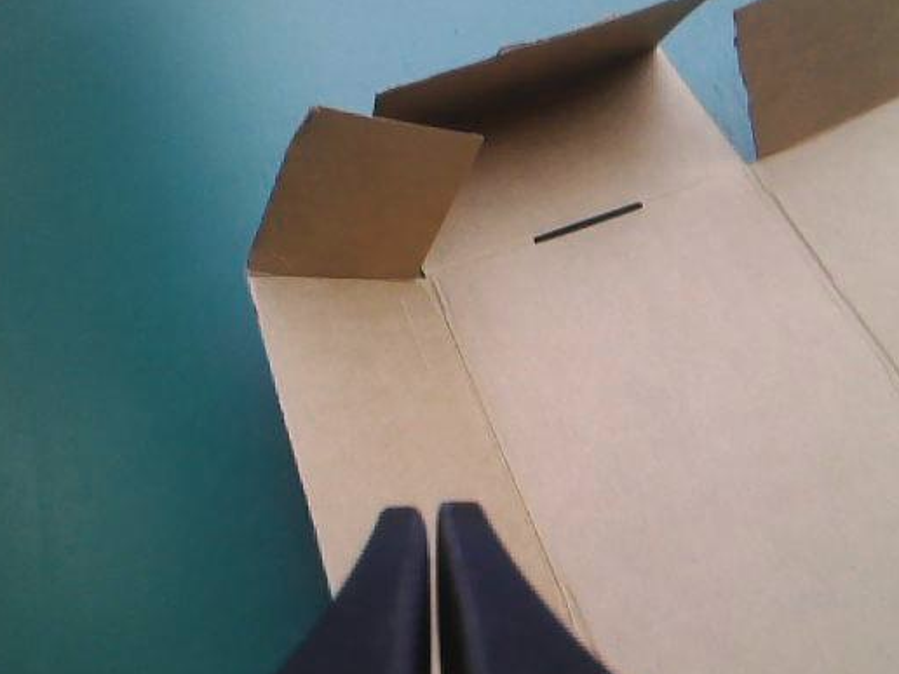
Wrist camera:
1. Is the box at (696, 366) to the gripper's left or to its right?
Right.
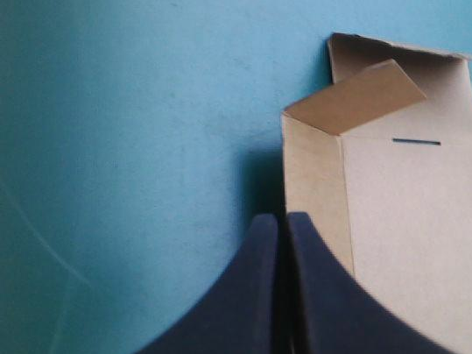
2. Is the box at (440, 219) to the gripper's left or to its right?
Right.
